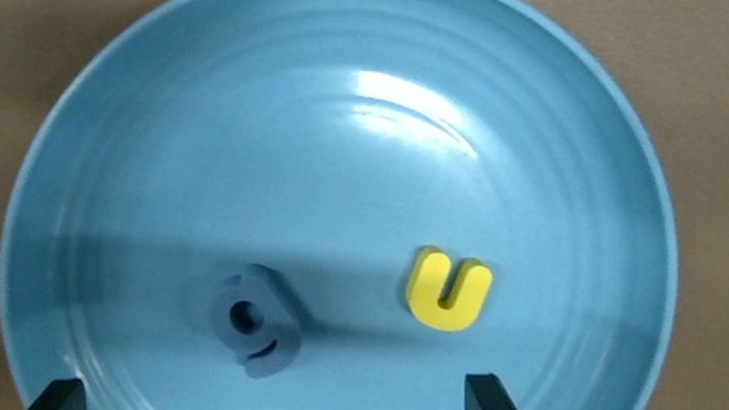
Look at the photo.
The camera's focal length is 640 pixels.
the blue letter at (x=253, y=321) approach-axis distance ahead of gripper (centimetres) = 4.0
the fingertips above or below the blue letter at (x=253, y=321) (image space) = below
